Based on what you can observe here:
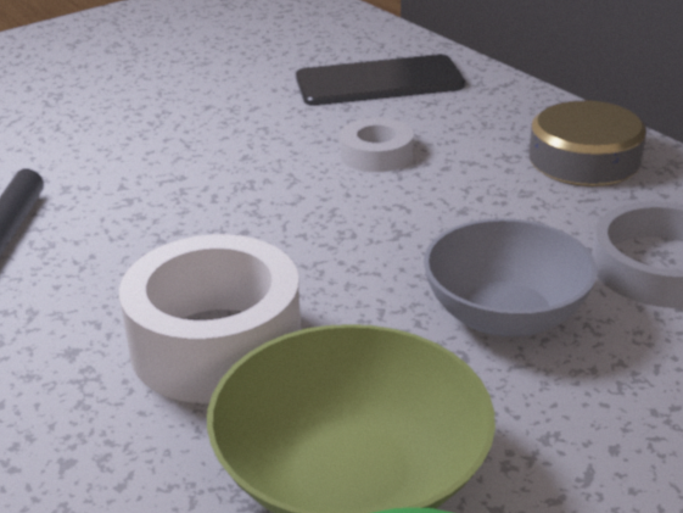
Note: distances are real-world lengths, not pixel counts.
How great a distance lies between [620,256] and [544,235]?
49 mm

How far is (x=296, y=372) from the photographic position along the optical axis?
0.58m

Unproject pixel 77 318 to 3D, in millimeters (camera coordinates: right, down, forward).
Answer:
(-173, 41, 664)

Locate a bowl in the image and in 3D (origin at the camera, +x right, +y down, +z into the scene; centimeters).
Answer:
(350, 423), at (0.5, 9.3, 57.2)

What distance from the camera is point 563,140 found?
77.9 centimetres

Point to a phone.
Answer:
(379, 79)

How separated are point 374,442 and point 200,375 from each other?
0.11 metres

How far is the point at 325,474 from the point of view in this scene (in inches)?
21.24

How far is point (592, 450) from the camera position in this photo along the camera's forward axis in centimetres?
55.8

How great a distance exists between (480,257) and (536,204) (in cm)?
10.8

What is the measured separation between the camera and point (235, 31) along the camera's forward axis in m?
1.08

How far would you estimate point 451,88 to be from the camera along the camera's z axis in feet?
3.07

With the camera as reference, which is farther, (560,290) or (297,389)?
(560,290)

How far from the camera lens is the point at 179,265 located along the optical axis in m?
0.64

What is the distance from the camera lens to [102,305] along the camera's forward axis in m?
0.68

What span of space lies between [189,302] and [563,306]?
0.763 feet

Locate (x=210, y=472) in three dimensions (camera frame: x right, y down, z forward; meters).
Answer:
(-0.070, 0.116, 0.547)
